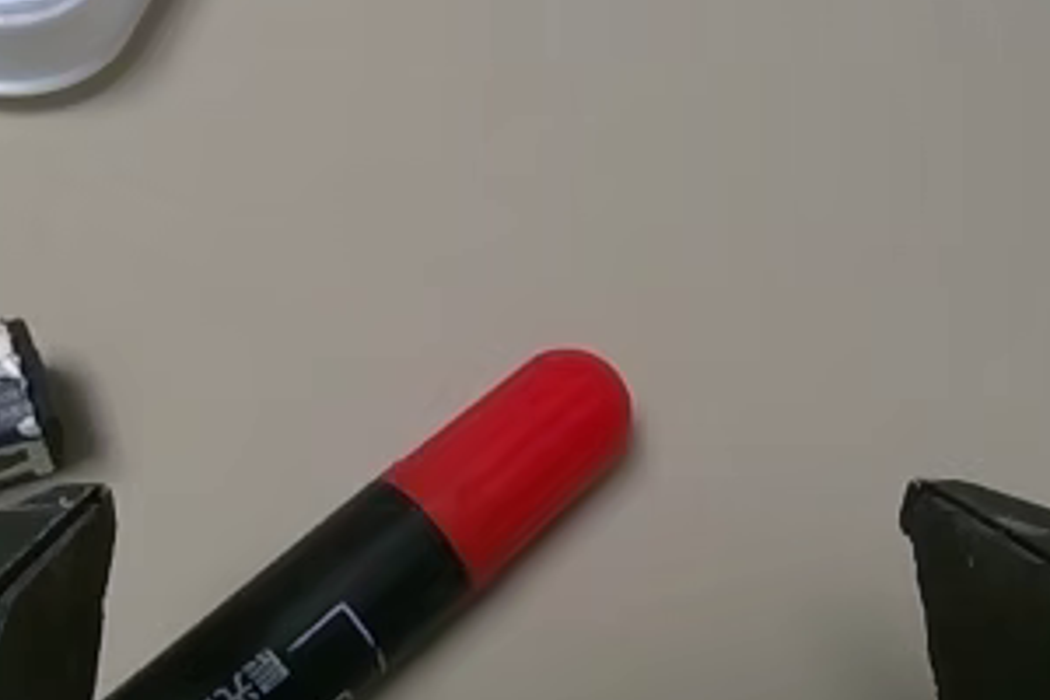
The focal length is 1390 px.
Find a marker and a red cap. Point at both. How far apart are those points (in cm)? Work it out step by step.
Marker: at (271, 666), depth ≈ 15.4 cm
Red cap: at (544, 435), depth ≈ 16.8 cm
Offset in the image plane ≈ 4.1 cm
Depth offset = 16.8 − 15.4 = 1.4 cm
Total distance = √(offset in the image plane² + depth offset²) = √(4.1² + 1.4²) = 4.3 cm
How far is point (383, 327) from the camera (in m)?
0.176
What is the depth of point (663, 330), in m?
0.180
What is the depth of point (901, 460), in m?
0.176
